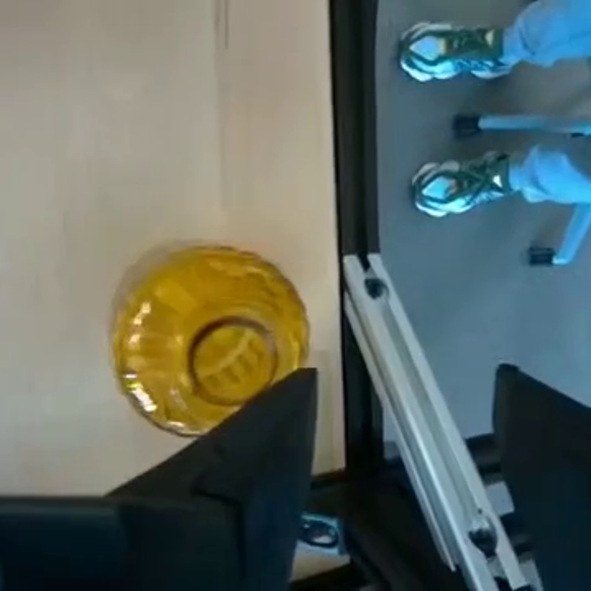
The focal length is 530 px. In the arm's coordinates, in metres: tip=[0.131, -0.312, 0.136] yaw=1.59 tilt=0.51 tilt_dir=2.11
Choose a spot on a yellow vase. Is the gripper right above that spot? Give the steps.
Yellow vase: pixel (210, 339)
Going straight down, the gripper lands at: (309, 344)
Gap right in the image ≈ -0.030 m
Gap up in the image ≈ 0.006 m
Image right, in the arm's axes = (cos(yaw), sin(yaw)) = (cos(1.59), sin(1.59)) = (-0.019, 1.000)
Image up, in the arm's axes = (-sin(yaw), cos(yaw)) = (-1.000, -0.019)
Move = gap right * image right + gap up * image up = -0.030 * (-0.019, 1.000) + 0.006 * (-1.000, -0.019) = (-0.005, -0.030) m
Target = tip + move = (0.131, -0.312) + (-0.005, -0.030) = (0.126, -0.342) m
Distance to move = sqrt((-0.005)^2 + (-0.030)^2) = 0.030 m
Lined up (within 0.02 m)? 0.030 >= 0.02, so no
